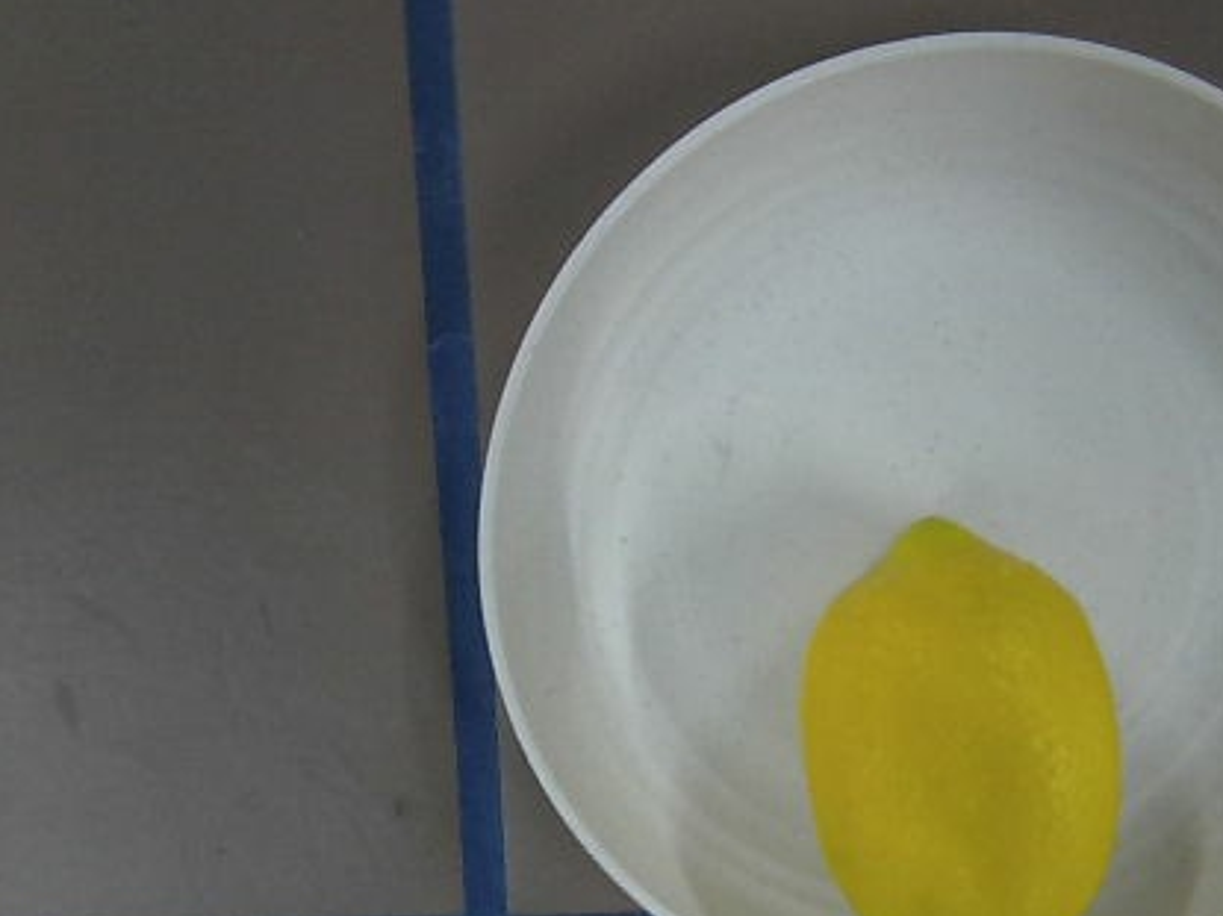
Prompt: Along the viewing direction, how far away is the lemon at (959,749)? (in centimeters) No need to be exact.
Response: Estimated at 25 cm.

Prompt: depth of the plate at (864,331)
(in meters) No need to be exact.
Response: It's roughly 0.29 m from the lens.

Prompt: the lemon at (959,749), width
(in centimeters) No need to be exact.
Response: Roughly 7 cm.

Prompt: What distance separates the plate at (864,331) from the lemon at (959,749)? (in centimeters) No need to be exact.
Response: Estimated: 10 cm.

